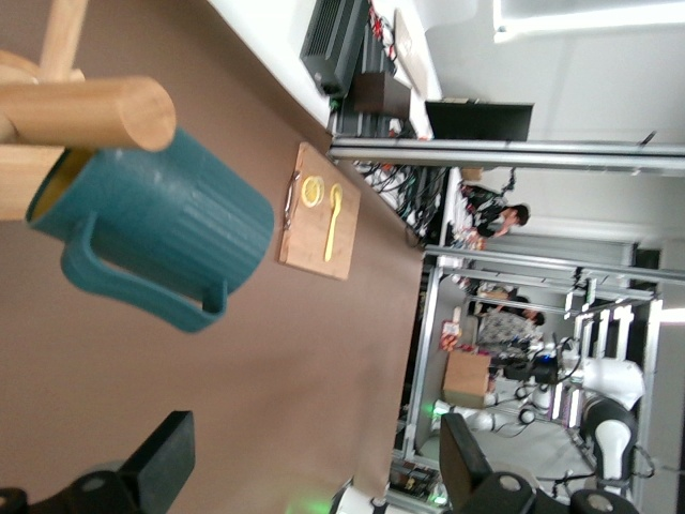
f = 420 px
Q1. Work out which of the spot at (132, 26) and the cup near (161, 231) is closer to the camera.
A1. cup near (161, 231)

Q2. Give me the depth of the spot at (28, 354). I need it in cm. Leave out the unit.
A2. 39.0

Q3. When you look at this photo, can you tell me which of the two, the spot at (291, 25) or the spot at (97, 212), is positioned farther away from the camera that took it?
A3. spot at (291, 25)

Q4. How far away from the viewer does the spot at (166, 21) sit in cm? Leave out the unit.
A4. 49.0

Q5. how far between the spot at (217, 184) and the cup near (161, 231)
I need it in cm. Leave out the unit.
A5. 3.8

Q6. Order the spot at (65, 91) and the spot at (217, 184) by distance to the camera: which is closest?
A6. spot at (65, 91)

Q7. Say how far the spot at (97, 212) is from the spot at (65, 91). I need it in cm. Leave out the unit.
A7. 5.0

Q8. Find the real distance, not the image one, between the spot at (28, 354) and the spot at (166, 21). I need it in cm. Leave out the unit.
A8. 39.7

